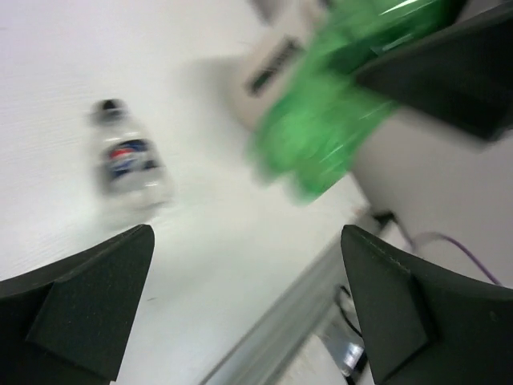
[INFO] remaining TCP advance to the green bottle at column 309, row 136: 0.06 meters.
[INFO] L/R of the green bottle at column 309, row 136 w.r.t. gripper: Right.
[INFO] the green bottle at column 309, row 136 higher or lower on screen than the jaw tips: Higher.
